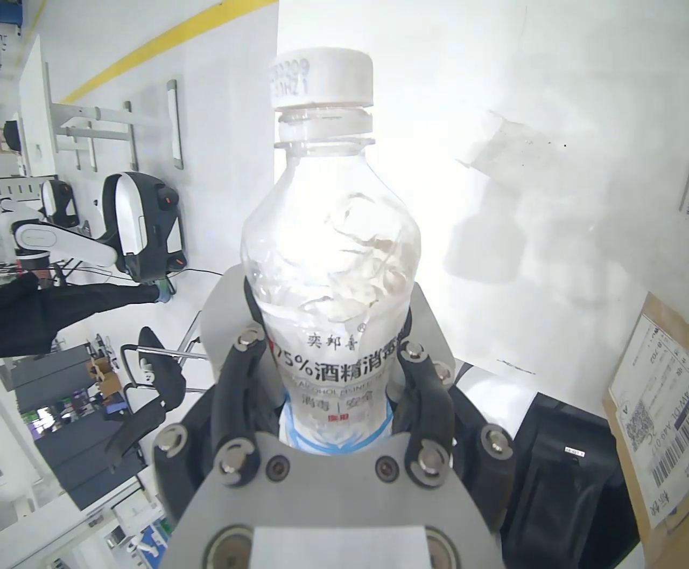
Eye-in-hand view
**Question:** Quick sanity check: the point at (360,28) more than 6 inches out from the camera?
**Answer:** Yes.

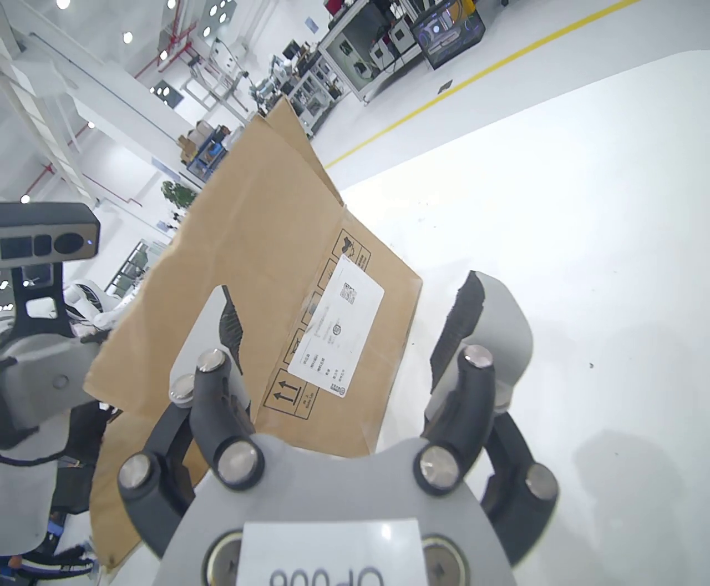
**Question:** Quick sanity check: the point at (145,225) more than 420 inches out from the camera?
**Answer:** No.

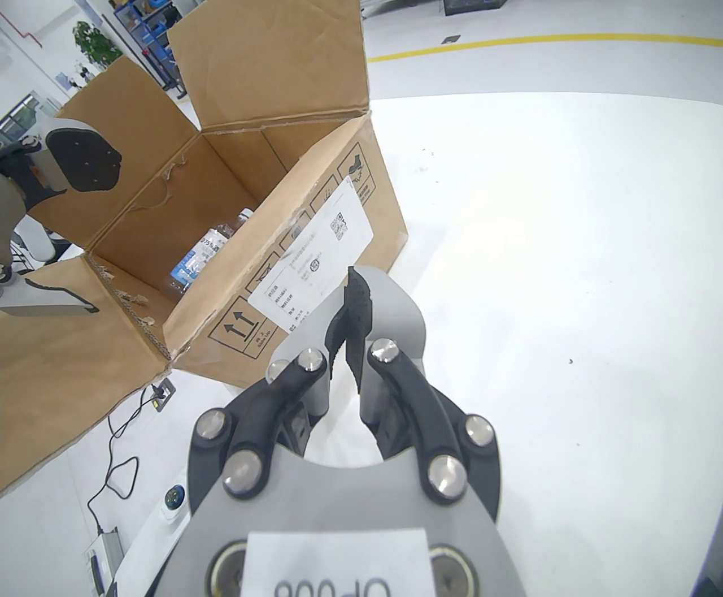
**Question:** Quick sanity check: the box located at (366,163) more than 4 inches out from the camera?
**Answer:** Yes.

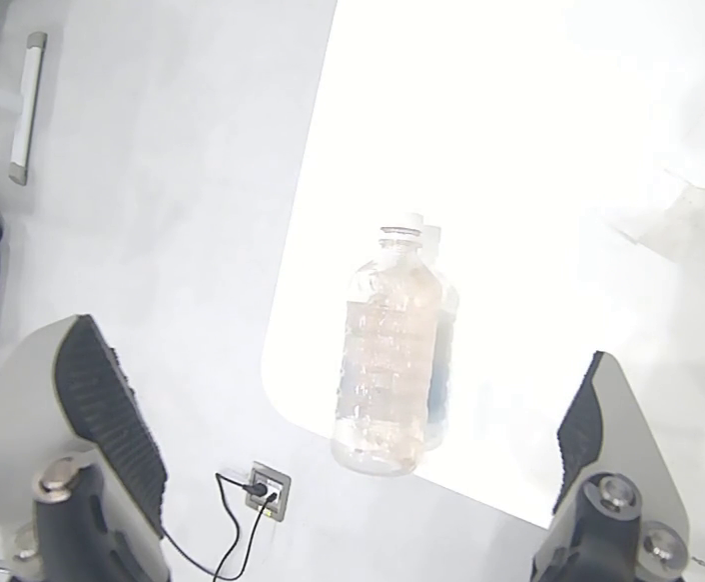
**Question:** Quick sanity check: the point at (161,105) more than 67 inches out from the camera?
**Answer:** No.

